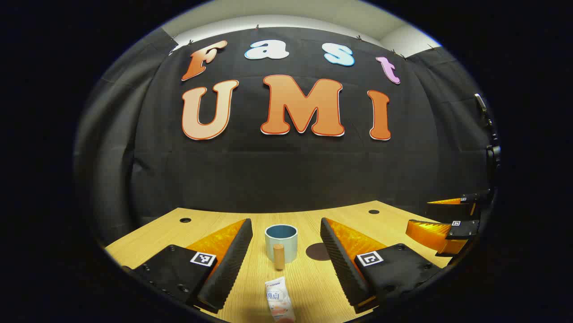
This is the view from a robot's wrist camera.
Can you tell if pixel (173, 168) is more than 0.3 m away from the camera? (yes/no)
yes
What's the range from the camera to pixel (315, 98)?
0.627 m
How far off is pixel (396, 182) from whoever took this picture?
0.689 m
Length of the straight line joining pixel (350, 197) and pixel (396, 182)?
0.356 m
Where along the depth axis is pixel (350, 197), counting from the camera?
0.676 m
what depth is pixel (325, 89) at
0.629 m
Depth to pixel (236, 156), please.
0.629 m
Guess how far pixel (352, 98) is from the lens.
0.650 m
